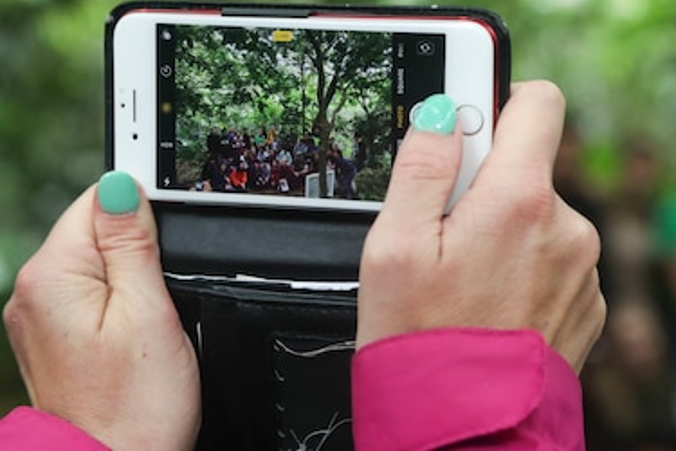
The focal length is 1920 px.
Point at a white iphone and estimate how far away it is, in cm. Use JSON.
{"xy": [291, 96], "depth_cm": 68.3}
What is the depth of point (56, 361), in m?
0.627
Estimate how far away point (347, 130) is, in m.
0.683
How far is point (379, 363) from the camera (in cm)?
59.1
